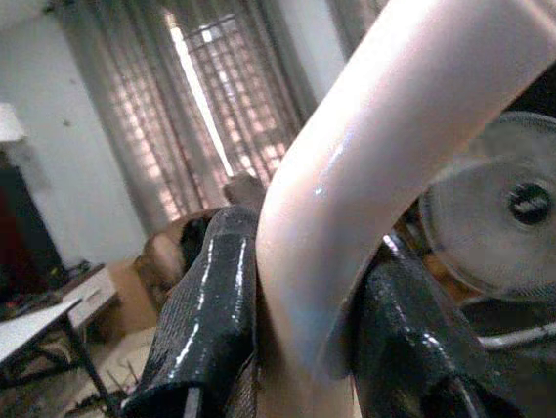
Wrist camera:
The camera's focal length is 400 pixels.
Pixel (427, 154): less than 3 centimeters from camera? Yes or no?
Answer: no
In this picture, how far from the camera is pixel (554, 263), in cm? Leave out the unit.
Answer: 90
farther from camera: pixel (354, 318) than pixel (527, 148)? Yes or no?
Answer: no
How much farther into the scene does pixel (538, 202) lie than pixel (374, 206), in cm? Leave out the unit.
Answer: 83
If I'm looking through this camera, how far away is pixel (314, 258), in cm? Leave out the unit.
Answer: 6
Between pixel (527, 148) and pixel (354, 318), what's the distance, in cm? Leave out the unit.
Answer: 101
